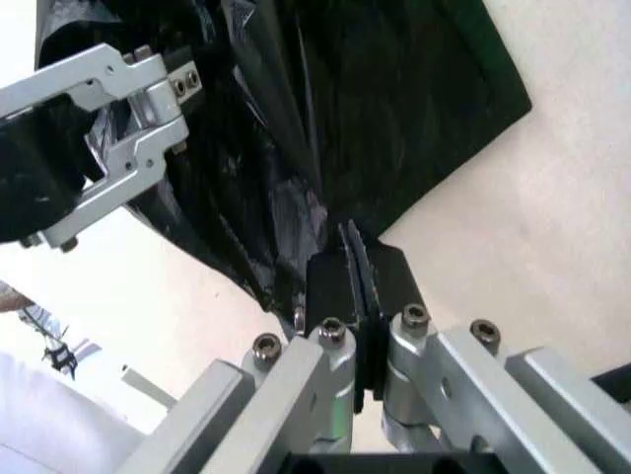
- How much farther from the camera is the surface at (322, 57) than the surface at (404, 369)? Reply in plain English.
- The surface at (322, 57) sits deeper in the scene than the surface at (404, 369), by 6.4 inches.
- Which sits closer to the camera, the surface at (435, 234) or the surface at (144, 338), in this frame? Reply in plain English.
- Of the surface at (435, 234) and the surface at (144, 338), nearest the camera position is the surface at (435, 234).
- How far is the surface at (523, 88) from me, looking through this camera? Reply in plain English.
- The camera is separated from the surface at (523, 88) by 9.7 inches.
